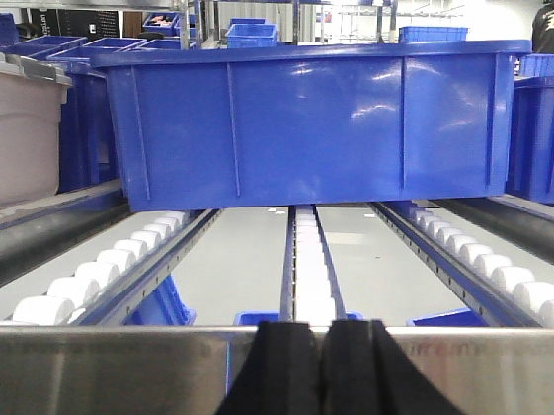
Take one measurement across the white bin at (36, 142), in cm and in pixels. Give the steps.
Actual size ≈ 14.1 cm
Opposite edges: (36, 61), (36, 198)
Size in pixels = 198 - 61 = 137 px
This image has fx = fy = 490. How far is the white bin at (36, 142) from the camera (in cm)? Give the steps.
Depth = focal length × actual size / size in pixels = 490 × 14.1 / 137 = 50.4 cm
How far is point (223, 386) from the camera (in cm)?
16.2
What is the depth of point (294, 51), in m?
0.51
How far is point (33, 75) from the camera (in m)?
0.49
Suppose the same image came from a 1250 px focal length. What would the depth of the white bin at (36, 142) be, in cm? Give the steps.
Depth = focal length × actual size / size in pixels = 1250 × 14.1 / 137 = 128.6 cm
